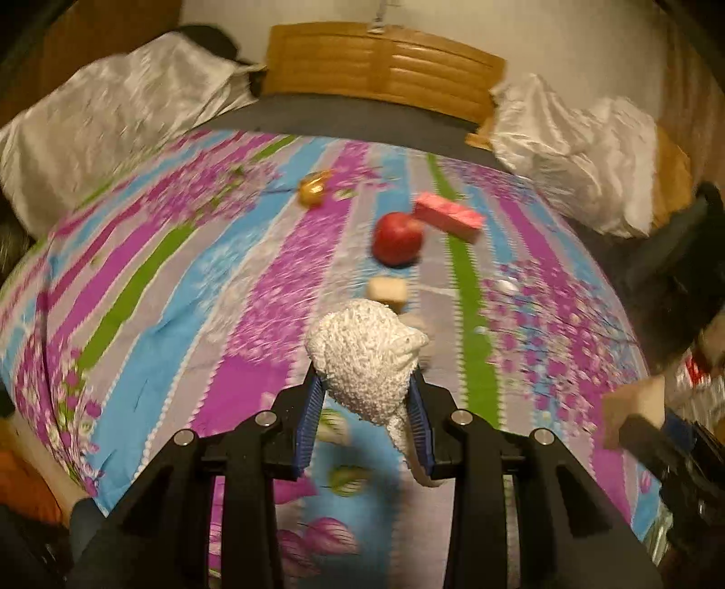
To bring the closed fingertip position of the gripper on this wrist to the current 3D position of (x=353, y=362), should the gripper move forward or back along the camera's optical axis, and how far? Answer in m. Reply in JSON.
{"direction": "back", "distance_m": 0.032}

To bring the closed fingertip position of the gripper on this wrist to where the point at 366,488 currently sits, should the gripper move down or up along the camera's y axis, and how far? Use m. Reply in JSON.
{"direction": "down", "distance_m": 0.120}

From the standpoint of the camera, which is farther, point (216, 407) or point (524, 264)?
point (524, 264)

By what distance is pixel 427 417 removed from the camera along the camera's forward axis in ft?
0.25

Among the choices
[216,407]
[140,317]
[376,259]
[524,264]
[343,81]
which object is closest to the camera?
[216,407]

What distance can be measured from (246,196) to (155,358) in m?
0.36

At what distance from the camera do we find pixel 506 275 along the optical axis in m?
0.42

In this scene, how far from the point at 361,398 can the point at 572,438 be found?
306mm

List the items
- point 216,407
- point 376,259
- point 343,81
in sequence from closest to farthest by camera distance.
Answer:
1. point 216,407
2. point 376,259
3. point 343,81

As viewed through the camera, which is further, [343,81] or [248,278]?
[343,81]

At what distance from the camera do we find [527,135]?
0.96 m

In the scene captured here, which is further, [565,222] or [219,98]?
[219,98]

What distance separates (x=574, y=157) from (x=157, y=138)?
1.98 metres

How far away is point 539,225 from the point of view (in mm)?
587

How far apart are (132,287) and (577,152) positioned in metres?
1.68

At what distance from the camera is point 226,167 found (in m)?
0.56

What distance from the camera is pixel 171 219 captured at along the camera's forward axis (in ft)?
1.32

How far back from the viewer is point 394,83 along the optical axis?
131.4 cm

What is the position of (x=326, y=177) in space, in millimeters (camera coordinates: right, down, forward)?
(-76, -235, 497)

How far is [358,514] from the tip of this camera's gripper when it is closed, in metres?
0.14

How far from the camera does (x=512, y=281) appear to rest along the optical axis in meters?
0.41

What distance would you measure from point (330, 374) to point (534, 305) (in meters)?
0.39

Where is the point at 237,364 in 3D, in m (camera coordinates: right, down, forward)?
(-0.128, 0.065, 0.252)

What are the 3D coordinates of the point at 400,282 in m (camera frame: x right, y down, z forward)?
(0.038, -0.018, 0.302)

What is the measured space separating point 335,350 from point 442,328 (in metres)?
0.25

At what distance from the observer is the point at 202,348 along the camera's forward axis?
0.837 ft

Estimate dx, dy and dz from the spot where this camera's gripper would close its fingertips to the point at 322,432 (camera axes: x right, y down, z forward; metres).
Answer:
(-0.038, 0.082, 0.093)
